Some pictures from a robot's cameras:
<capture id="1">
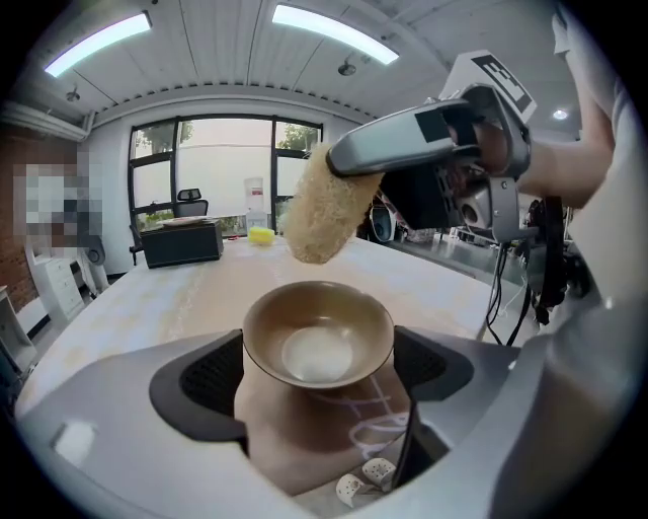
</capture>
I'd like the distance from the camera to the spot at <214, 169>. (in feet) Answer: 6.9
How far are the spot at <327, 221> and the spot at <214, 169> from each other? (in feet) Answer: 10.1
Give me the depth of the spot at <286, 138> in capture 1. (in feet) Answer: 7.9
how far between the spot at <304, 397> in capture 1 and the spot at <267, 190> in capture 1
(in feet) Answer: 9.8
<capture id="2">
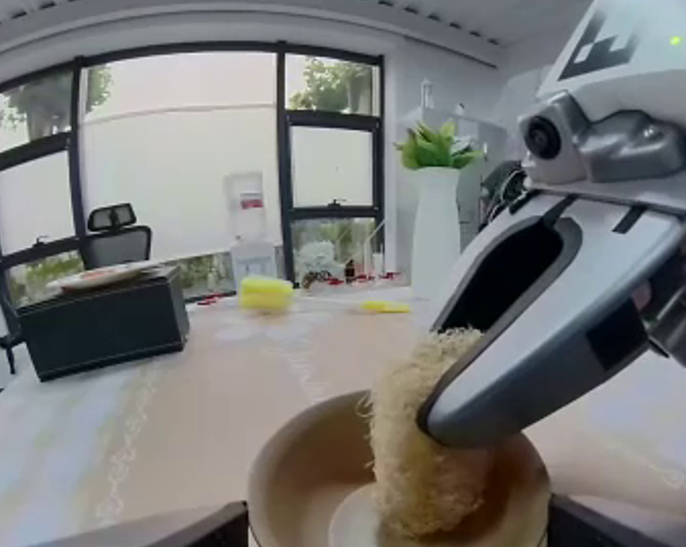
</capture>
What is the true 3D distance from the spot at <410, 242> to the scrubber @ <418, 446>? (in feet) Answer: 8.7
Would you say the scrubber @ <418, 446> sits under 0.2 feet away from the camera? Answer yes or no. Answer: no
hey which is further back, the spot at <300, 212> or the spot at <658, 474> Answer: spot at <300, 212>
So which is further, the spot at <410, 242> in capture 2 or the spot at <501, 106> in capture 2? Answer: spot at <501, 106> in capture 2
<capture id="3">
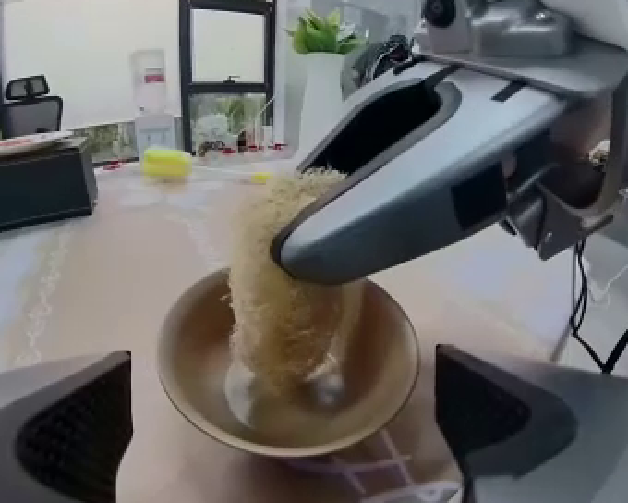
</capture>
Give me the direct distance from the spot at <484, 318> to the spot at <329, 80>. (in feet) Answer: 1.6
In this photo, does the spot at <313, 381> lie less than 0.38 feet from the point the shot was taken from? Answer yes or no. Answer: no
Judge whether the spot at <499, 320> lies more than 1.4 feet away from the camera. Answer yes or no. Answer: no
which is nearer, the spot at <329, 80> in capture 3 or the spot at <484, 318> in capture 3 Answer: spot at <484, 318> in capture 3
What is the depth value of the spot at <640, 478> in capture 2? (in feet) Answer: 0.3
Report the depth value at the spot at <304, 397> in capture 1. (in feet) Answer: 0.3
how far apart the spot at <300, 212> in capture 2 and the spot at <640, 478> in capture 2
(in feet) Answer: 9.7
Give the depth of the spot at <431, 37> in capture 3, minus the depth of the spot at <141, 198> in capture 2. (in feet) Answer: -8.0
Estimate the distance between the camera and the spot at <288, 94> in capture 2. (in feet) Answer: 9.1
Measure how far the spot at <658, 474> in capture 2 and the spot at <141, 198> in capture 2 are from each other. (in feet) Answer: 10.5
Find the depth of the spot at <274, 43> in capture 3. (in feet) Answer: 7.9
